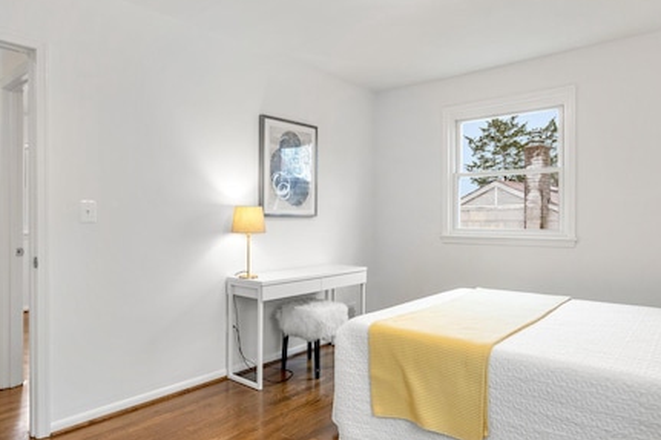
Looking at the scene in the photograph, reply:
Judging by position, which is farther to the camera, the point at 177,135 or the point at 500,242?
the point at 500,242

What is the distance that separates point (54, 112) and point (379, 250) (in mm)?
3081

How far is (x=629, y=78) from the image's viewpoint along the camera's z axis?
10.7ft

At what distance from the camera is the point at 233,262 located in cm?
338

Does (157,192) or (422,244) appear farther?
(422,244)

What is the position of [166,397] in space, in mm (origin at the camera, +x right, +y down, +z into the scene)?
(-1024, 1106, 2956)

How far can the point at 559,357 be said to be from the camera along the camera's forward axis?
185 cm

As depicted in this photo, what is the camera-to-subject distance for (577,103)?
3.48 meters

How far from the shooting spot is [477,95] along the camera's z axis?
400cm

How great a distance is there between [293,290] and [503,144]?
2.19m

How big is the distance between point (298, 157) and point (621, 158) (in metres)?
2.39

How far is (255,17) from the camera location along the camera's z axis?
2.96 m

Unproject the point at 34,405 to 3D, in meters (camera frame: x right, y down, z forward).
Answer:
(-1.51, 0.94, 2.41)

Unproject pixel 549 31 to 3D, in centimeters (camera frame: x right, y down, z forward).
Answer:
(149, -129, 315)

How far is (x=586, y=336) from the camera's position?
2125 millimetres

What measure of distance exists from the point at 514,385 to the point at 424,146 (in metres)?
2.81

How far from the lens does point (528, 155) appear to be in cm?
384

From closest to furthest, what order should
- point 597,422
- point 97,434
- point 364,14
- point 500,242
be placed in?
point 597,422
point 97,434
point 364,14
point 500,242

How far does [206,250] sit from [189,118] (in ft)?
2.92

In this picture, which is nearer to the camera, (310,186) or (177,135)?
(177,135)

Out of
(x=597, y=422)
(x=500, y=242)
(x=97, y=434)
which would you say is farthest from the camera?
(x=500, y=242)

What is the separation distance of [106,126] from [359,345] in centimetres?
187

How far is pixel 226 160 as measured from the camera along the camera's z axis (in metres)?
3.31
